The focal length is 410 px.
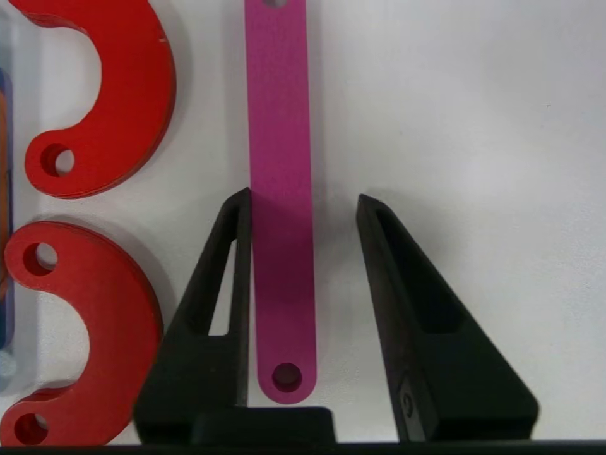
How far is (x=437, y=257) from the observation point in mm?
127

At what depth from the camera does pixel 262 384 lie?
120 millimetres

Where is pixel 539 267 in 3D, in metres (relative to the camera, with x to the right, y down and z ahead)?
(0.073, 0.012, 0.130)

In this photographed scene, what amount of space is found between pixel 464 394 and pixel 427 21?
10.4 cm

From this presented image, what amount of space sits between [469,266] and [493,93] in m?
0.05

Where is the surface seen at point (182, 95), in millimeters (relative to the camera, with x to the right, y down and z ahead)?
(-35, -39, 116)

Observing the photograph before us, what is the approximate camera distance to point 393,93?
12.2 centimetres

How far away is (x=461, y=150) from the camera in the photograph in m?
0.13

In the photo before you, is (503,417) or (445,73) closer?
(503,417)

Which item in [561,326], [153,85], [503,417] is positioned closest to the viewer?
[503,417]

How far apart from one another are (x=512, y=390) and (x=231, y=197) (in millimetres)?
80

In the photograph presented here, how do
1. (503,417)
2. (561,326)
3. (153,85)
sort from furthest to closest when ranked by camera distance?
(561,326), (153,85), (503,417)

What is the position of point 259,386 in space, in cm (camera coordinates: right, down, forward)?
(-1.4, 4.8, 12.4)

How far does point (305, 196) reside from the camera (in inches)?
4.64

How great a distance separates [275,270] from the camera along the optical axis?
0.12 meters

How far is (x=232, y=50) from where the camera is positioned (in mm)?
117

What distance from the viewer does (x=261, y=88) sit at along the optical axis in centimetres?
11.4

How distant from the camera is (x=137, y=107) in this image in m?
0.11

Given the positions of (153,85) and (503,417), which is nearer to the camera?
(503,417)

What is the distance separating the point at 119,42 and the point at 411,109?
0.09 meters

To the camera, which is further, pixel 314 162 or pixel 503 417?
pixel 314 162

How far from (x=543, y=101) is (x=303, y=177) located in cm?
7.7

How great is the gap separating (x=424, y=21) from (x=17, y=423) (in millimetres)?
167
